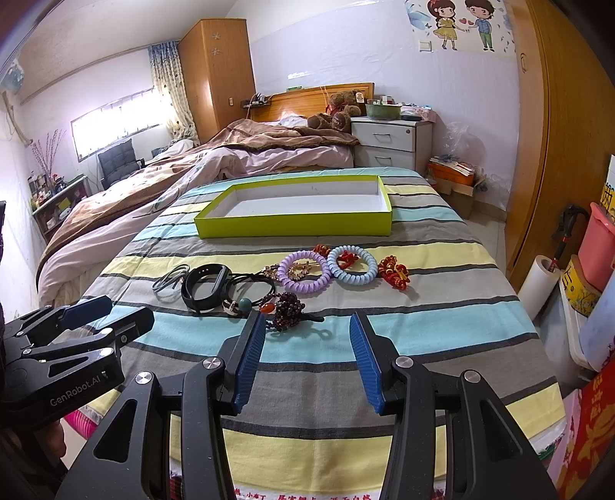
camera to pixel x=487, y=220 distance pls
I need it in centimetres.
Roughly 121.4 centimetres from the viewpoint.
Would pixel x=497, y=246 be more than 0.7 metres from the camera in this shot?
yes
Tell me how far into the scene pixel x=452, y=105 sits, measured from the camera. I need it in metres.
Estimated at 1.078 metres.
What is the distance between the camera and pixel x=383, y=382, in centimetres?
It's 6.9 centimetres away.
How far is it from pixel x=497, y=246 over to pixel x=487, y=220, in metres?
My estimate is 0.304 metres.
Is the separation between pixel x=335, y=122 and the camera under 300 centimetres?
yes
